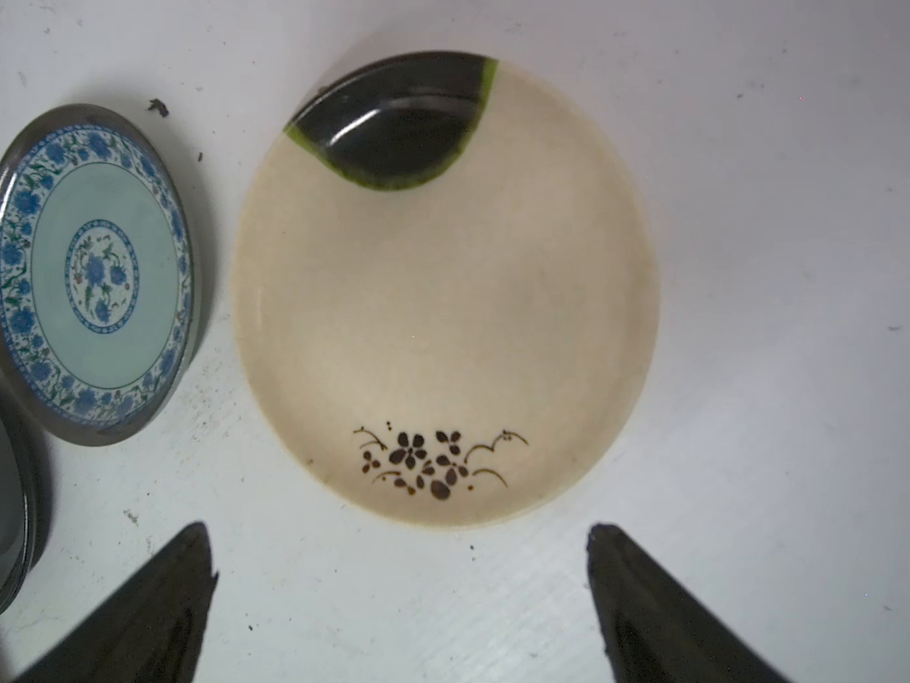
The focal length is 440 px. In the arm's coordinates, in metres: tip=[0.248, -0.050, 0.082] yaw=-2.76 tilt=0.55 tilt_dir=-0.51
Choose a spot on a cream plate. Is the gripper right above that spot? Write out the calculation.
Cream plate: pixel (446, 273)
Spot straight below the gripper: (461, 432)
Error right in the image ≈ -0.006 m
Error up in the image ≈ 0.055 m
Image right, in the arm's axes = (cos(yaw), sin(yaw)) = (cos(-2.76), sin(-2.76)) = (-0.928, -0.372)
Image up, in the arm's axes = (-sin(yaw), cos(yaw)) = (0.372, -0.928)
Move = error right × image right + error up × image up = -0.006 × (-0.928, -0.372) + 0.055 × (0.372, -0.928) = (0.026, -0.049) m
Target = tip + move = (0.248, -0.050) + (0.026, -0.049) = (0.274, -0.099) m
Length of the move = √(0.026² + (-0.049)²) = 0.055 m
Lined up (within 0.02 m)? 0.055 ≥ 0.02, so no
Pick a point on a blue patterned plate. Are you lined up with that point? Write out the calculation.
Blue patterned plate: pixel (84, 256)
Spot straight below the gripper: (461, 432)
Error right in the image ≈ -0.200 m
Error up in the image ≈ 0.064 m
Image right, in the arm's axes = (cos(yaw), sin(yaw)) = (cos(-2.76), sin(-2.76)) = (-0.928, -0.372)
Image up, in the arm's axes = (-sin(yaw), cos(yaw)) = (0.372, -0.928)
Move = error right × image right + error up × image up = -0.200 × (-0.928, -0.372) + 0.064 × (0.372, -0.928) = (0.209, 0.015) m
Target = tip + move = (0.248, -0.050) + (0.209, 0.015) = (0.457, -0.035) m
Length of the move = √(0.209² + 0.015²) = 0.210 m
Lined up (within 0.02 m)? 0.210 ≥ 0.02, so no
